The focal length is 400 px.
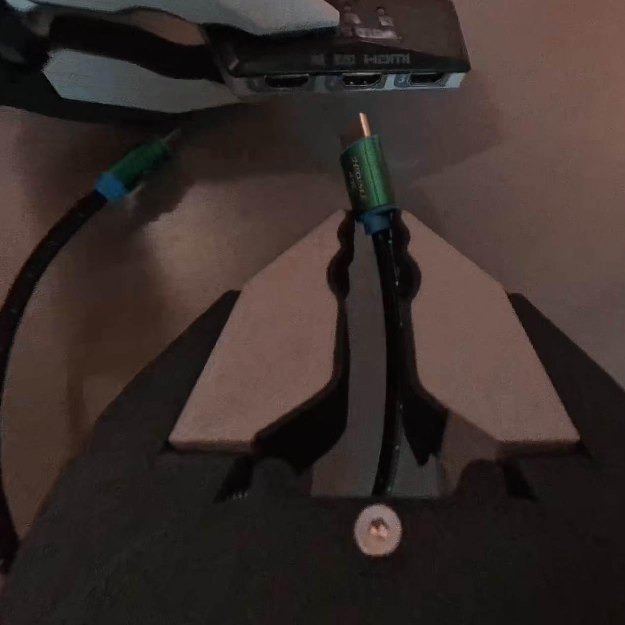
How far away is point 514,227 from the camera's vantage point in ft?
0.537

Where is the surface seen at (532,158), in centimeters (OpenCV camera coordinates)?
(10.2, -7.1, 16.4)

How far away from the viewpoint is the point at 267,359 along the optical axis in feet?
0.271

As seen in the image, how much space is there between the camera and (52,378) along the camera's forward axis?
194mm

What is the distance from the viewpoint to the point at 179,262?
0.622 ft

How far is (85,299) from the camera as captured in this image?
195 mm

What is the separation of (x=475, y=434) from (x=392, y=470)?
0.090 metres

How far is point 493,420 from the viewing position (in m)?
0.066

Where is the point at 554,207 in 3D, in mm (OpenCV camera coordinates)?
(109, -47, 161)

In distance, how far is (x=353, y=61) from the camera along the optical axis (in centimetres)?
12.6

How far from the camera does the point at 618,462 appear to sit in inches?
2.31

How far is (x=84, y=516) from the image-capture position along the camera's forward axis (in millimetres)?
65

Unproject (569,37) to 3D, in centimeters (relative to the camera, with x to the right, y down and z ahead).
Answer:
(12.8, -13.6, 16.4)
